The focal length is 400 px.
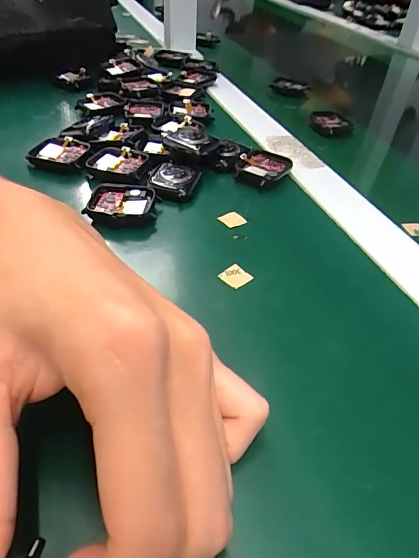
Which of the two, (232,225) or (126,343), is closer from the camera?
(126,343)

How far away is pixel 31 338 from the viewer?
119mm

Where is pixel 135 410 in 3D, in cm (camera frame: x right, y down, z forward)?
(-1.8, 3.3, 9.9)

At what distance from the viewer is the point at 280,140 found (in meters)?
0.378

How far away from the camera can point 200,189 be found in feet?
0.996

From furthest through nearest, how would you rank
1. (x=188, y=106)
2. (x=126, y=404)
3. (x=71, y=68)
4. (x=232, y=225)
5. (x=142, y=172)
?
(x=71, y=68) > (x=188, y=106) > (x=142, y=172) > (x=232, y=225) > (x=126, y=404)

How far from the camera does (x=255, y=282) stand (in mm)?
233

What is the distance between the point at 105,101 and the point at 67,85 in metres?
0.073

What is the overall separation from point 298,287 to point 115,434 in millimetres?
161

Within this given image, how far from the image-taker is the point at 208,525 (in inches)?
4.22

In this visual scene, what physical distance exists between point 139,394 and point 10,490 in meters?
0.046

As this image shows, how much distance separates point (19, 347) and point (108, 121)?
284mm

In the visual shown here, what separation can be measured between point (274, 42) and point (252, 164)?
91.8cm

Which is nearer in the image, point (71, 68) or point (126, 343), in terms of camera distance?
point (126, 343)

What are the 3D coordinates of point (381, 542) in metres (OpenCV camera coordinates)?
(0.084, 0.130, 0.196)

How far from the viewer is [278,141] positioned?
379mm

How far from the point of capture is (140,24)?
2.553ft

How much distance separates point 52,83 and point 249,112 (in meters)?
0.226

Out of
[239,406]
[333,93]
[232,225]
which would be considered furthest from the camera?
[333,93]

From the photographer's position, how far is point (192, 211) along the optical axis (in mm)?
285

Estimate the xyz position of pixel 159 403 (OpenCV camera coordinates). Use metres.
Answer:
(-0.013, 0.032, 0.103)

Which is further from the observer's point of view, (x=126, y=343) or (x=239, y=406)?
(x=239, y=406)

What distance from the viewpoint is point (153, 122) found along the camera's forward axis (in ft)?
1.209
